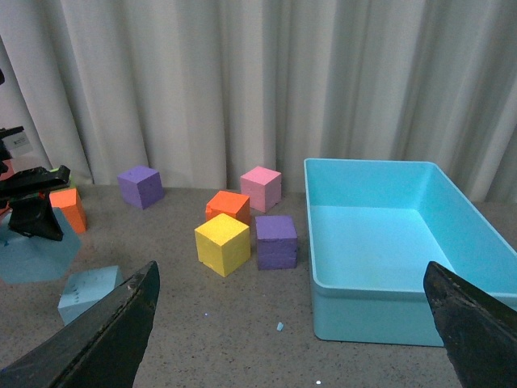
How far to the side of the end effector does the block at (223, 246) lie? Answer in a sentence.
The side offset from the fingertips to the block at (223, 246) works out to 5.9 cm left.

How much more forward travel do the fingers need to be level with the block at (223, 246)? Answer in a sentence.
Counting only the direction the gripper points, the block at (223, 246) is ahead of the jaw tips by 28.2 cm.

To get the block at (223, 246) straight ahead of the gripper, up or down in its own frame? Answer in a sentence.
In the tool frame, pointing straight at the block at (223, 246) requires the gripper to move down.

